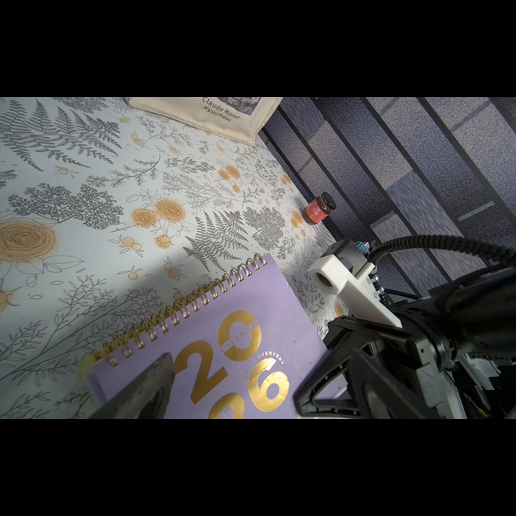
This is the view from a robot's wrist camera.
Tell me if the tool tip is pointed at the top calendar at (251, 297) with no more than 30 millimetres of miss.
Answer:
yep
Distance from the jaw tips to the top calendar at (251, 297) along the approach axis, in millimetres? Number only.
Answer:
67
